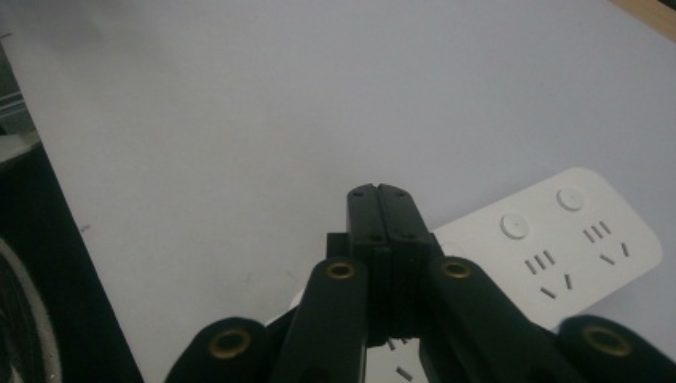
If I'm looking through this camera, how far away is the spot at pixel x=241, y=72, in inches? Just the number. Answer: 10.8
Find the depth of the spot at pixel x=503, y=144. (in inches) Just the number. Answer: 10.2
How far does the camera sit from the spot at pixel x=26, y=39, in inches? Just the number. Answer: 10.8
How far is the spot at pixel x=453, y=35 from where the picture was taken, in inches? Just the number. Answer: 12.6
